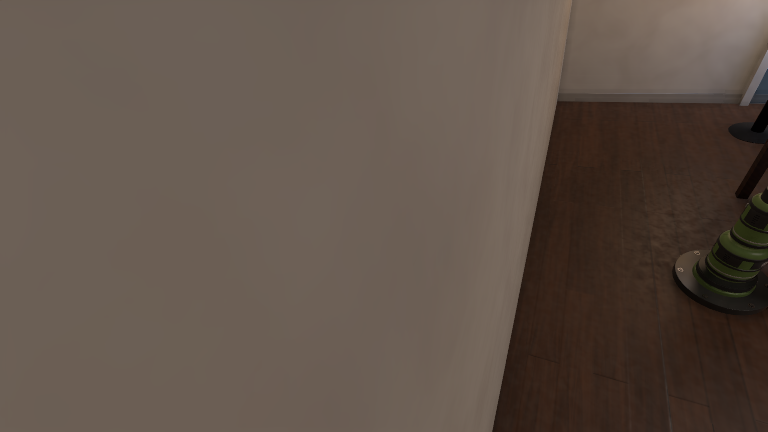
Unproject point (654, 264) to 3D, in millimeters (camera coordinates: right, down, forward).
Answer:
(1635, 293, 2134)

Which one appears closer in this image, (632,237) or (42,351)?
(42,351)

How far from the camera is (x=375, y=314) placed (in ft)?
0.630

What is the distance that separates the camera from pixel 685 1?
2.913 m

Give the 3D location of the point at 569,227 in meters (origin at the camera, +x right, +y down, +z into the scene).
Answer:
(1.296, 0.080, 2.468)

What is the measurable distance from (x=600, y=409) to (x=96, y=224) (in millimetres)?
2080

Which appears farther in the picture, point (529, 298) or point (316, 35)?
point (529, 298)

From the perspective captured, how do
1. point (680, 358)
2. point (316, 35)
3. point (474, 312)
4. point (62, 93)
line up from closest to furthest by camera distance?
point (62, 93) → point (316, 35) → point (474, 312) → point (680, 358)

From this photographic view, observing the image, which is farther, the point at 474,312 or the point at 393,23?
the point at 474,312

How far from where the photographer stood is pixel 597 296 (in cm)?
204.5

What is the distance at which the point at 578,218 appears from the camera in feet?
8.251

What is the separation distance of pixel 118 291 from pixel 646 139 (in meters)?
3.835

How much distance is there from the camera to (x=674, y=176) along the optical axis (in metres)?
2.658

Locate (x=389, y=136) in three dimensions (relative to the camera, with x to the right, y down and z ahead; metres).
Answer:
(0.003, -0.039, 0.175)

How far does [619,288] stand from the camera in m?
2.058

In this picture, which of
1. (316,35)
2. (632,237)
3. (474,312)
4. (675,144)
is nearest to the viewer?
(316,35)

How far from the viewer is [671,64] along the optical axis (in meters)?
3.224

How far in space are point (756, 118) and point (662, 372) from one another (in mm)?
2744

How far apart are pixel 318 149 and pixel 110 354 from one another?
0.264 feet

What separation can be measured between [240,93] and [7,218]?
0.173ft

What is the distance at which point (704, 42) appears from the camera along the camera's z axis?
303.3 cm

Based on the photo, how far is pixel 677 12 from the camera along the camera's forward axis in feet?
9.766

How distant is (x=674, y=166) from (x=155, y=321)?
3541 millimetres
